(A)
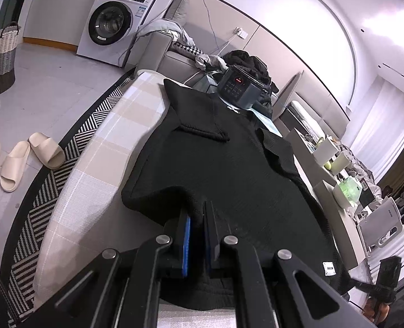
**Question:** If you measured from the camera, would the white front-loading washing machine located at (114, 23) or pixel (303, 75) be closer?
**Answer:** Pretty sure it's the white front-loading washing machine located at (114, 23).

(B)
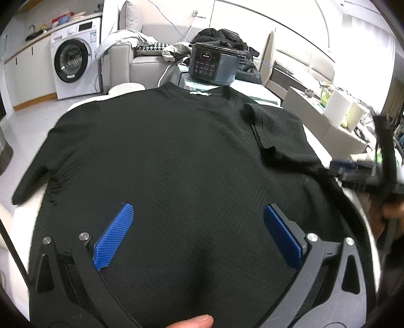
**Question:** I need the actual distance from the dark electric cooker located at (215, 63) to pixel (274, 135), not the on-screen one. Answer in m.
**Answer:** Close to 0.63 m.

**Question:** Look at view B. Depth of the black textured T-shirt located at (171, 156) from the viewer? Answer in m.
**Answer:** Around 0.24 m.

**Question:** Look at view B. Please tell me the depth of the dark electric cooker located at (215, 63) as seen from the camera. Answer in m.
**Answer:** I'd estimate 0.73 m.

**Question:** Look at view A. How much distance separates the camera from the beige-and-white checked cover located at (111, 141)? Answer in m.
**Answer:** Somewhere near 0.27 m.

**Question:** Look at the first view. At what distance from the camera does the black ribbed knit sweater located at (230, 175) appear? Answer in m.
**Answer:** Approximately 0.36 m.

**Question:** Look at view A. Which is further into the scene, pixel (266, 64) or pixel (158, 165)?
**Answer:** It would be pixel (266, 64).

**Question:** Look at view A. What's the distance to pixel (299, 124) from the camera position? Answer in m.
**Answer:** Looks like 2.31 m.

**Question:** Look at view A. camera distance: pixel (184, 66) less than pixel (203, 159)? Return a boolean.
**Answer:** false

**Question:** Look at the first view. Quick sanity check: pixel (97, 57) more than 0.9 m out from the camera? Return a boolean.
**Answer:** true

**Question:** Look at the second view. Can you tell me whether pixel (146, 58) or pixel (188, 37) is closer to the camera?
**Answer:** Closer: pixel (146, 58)

